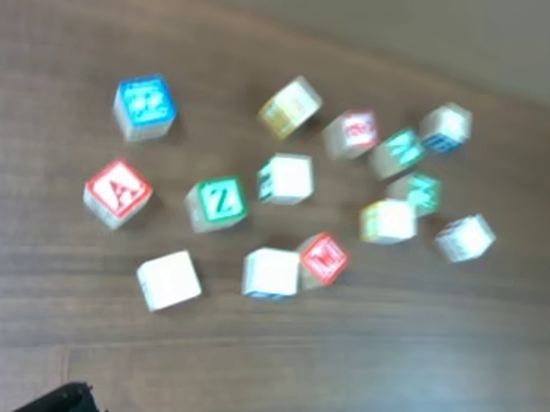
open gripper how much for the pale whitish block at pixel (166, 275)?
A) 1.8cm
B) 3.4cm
B)
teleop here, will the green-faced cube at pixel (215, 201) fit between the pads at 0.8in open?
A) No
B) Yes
A)
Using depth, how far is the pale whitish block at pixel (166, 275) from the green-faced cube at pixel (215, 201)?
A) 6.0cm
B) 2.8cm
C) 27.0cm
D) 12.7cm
A)
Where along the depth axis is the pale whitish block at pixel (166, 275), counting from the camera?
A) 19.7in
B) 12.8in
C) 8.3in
B)
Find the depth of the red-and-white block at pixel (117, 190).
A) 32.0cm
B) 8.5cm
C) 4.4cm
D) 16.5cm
A)
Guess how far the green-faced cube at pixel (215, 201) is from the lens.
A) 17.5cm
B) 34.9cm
B)
